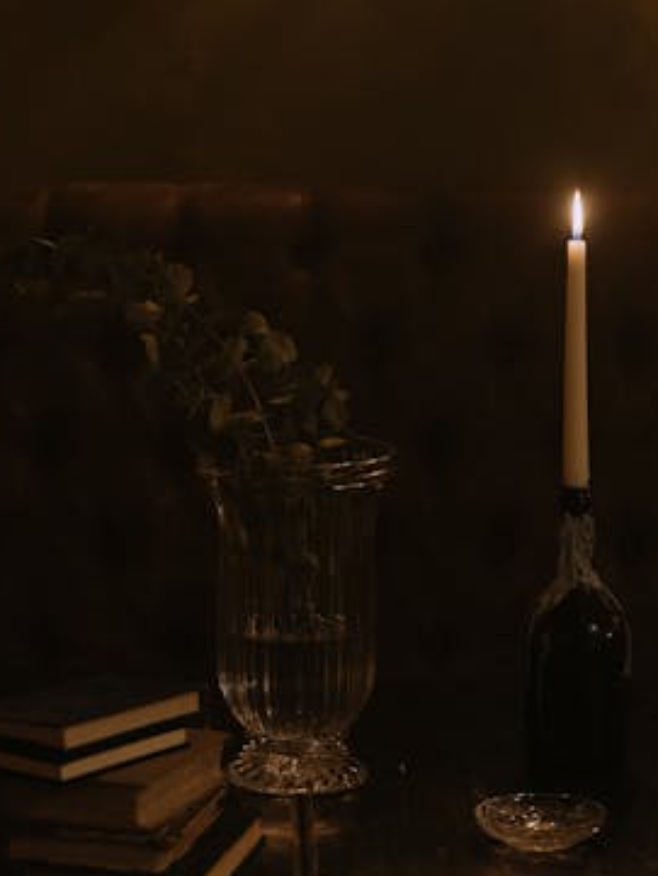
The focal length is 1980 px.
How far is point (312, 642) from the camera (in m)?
1.67
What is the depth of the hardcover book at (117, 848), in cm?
144.8
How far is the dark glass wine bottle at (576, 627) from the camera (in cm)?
169.8
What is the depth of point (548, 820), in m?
1.56
